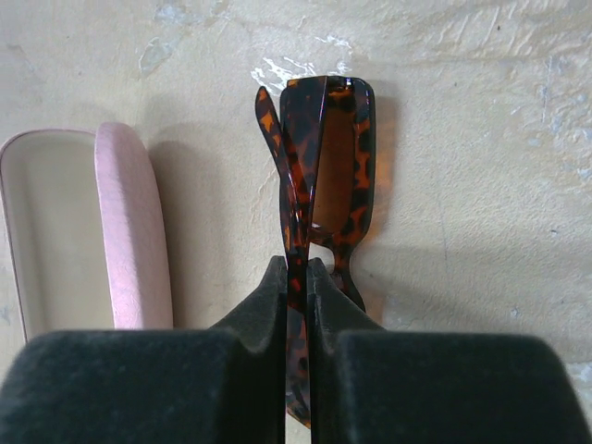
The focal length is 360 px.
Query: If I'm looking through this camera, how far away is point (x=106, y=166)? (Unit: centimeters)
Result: Approximately 14.6 cm
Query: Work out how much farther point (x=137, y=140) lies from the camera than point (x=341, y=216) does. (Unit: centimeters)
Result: Approximately 2.7 cm
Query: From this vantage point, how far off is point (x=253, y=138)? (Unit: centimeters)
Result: Approximately 17.1 cm
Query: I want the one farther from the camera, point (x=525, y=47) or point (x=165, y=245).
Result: Point (x=165, y=245)
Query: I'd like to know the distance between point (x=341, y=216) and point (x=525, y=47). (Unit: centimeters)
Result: Approximately 8.4 cm
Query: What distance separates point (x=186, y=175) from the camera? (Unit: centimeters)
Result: Approximately 19.4 cm
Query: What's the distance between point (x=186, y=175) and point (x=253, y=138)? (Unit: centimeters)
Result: Approximately 4.7 cm
